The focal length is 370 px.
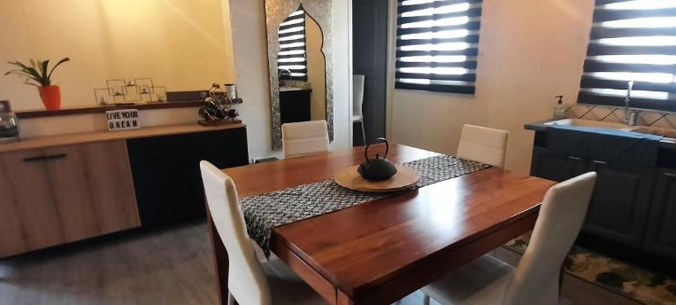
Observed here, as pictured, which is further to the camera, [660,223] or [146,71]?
[146,71]

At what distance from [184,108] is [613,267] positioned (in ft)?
11.2

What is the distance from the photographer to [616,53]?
260 centimetres

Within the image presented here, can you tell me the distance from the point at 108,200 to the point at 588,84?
3663 millimetres

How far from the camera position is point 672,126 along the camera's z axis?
7.92 ft

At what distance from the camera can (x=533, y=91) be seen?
3.14 metres

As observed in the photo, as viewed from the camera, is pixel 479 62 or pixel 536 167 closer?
pixel 536 167

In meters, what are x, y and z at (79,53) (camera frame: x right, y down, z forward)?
(-2.48, -0.95, 3.76)

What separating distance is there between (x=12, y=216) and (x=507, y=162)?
383cm

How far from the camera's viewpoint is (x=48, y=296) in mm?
2217

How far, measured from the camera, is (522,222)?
142cm

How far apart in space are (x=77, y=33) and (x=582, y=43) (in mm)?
4477

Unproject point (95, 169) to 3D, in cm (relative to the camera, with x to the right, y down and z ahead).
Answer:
(-165, 12, 262)

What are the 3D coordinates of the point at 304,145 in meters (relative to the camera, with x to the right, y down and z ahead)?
(-0.21, -0.04, 2.45)

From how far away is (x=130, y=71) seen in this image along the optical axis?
4.01m

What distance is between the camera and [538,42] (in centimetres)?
306

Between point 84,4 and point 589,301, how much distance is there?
4.74m

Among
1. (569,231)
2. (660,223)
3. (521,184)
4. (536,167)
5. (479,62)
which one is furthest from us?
(479,62)

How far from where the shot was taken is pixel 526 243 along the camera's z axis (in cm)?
267

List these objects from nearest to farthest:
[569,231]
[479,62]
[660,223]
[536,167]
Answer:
[569,231] < [660,223] < [536,167] < [479,62]

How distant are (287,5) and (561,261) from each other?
305 cm

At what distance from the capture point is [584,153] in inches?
93.3

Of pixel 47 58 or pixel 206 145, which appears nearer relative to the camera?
pixel 206 145
